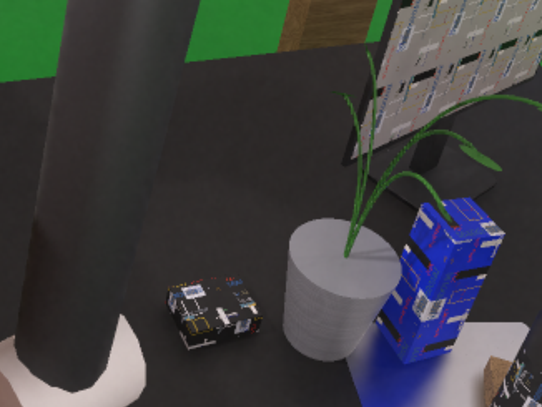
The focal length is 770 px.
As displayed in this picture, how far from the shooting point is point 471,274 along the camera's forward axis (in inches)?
35.78

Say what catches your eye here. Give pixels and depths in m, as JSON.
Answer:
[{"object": "monitor", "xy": [468, 29], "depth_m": 1.098}, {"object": "box", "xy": [213, 309], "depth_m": 0.937}]

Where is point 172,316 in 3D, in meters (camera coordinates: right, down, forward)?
(-0.117, 0.132, 0.953)

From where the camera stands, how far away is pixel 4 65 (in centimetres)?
254.7

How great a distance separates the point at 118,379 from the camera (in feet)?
2.252

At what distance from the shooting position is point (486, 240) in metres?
0.877

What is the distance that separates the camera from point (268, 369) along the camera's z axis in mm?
922

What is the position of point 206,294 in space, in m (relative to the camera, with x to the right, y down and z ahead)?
(-0.076, 0.108, 0.954)

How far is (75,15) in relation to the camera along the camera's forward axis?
44.8 cm

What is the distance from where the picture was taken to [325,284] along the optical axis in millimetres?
866

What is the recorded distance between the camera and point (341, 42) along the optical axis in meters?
2.418
